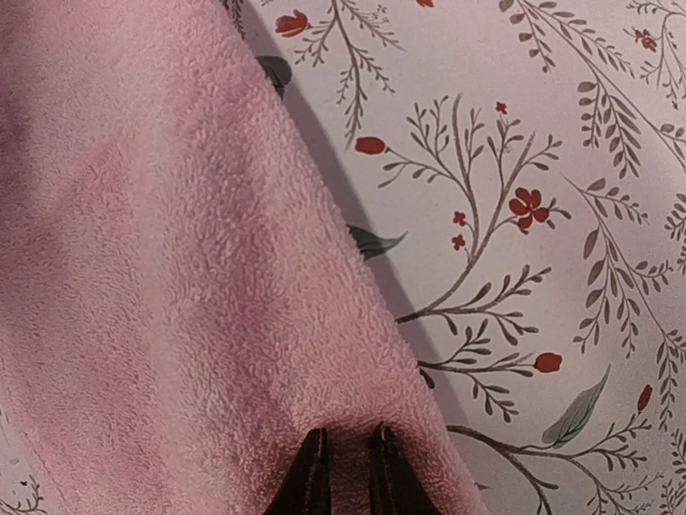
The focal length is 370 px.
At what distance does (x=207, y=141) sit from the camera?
0.308 ft

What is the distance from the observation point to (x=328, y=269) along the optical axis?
94 millimetres

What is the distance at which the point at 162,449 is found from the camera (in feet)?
0.294

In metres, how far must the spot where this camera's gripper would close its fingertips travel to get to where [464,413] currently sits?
0.034

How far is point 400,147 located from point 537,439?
10.0cm

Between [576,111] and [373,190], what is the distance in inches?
3.08

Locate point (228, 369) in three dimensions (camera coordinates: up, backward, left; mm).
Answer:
(-30, -90, 30)

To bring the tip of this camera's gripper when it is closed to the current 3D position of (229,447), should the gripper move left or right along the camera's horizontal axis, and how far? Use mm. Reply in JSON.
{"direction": "left", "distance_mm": 33}

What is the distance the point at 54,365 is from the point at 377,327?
10.8cm

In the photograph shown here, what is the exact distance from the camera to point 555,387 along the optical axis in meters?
0.096

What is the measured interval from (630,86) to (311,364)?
15.4 centimetres

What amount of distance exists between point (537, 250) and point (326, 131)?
0.072 meters

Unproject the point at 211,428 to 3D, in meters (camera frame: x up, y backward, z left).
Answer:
(-0.048, -0.089, 0.037)

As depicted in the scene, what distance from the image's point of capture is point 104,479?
9.0 centimetres

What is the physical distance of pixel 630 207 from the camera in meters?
0.099

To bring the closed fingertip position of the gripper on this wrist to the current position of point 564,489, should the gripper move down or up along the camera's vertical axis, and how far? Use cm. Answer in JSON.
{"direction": "down", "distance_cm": 2.9}

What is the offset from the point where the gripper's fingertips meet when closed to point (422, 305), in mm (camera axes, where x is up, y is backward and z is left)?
(39, -5, -20)

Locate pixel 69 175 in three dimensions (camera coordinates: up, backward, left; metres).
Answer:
(0.027, -0.096, 0.092)

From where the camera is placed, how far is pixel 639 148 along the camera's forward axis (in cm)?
10.1

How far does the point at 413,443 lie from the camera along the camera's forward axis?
0.088 m

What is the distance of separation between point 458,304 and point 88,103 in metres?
0.138

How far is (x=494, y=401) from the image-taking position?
9.6 cm
